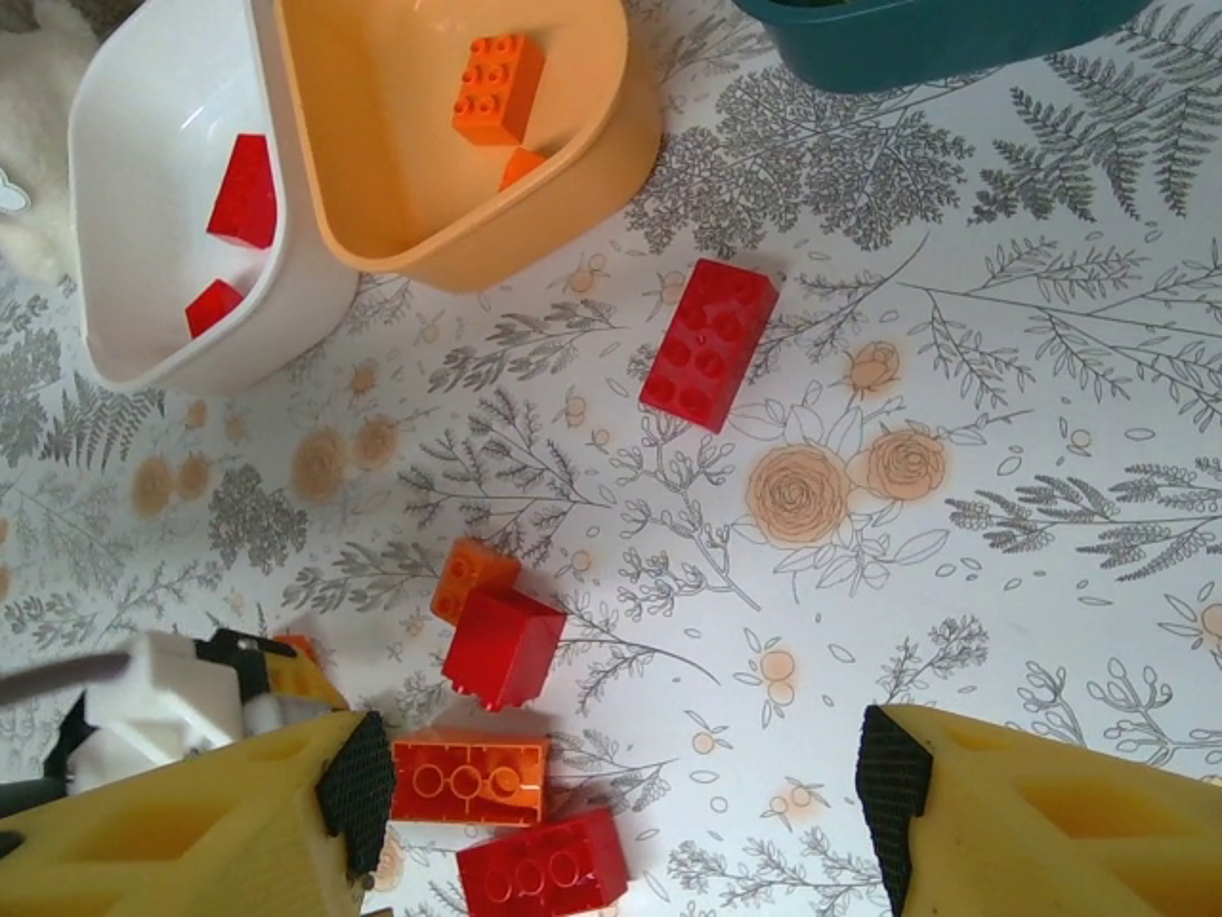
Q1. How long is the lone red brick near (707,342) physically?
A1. 6.3 cm

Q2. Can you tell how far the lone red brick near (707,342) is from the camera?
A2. 29.5 cm

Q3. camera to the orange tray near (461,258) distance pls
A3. 32.2 cm

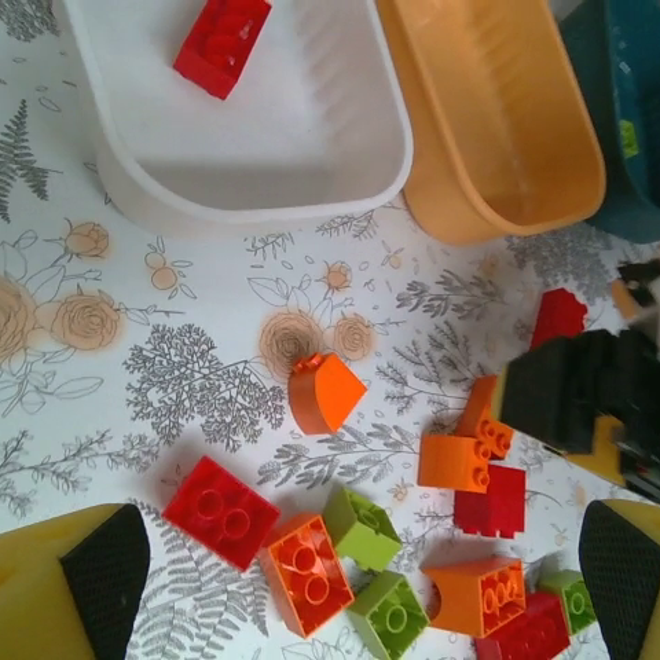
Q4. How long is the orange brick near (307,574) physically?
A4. 5.1 cm

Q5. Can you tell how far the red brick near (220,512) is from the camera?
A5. 24.3 cm

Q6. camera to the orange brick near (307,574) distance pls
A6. 26.2 cm

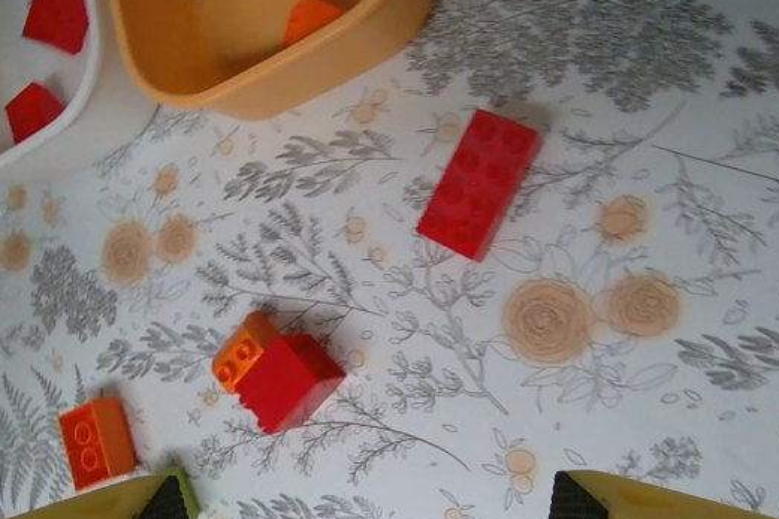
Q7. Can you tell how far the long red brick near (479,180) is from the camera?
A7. 26.4 cm

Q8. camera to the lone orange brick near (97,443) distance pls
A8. 34.9 cm

